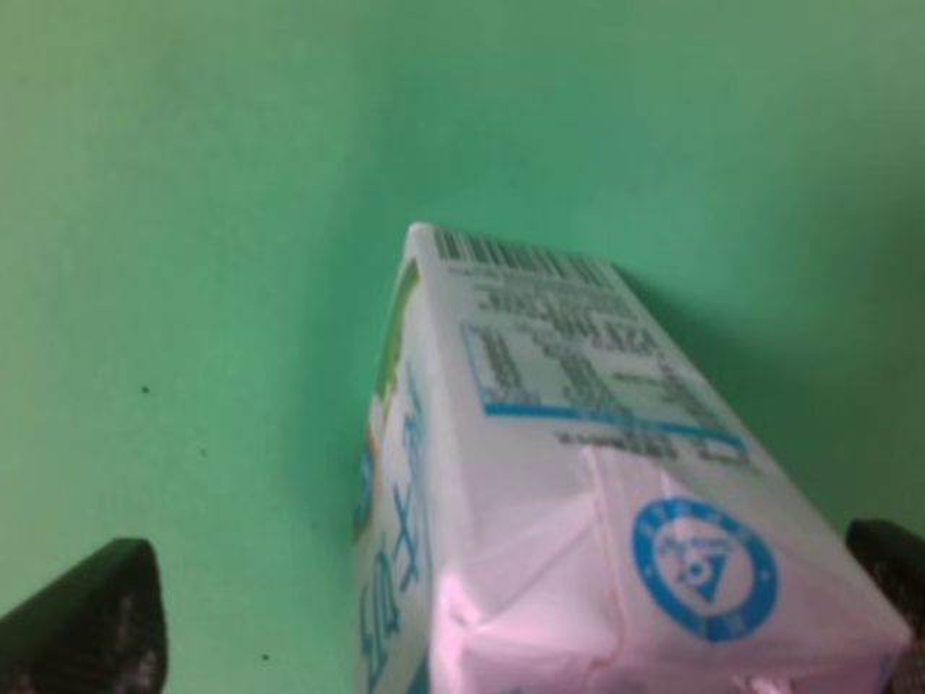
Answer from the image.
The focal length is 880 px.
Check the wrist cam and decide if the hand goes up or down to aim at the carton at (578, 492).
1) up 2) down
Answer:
1)
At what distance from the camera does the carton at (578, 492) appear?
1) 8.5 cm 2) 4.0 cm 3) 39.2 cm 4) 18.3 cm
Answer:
1)
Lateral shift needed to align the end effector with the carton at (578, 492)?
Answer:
Right by 0.8 cm
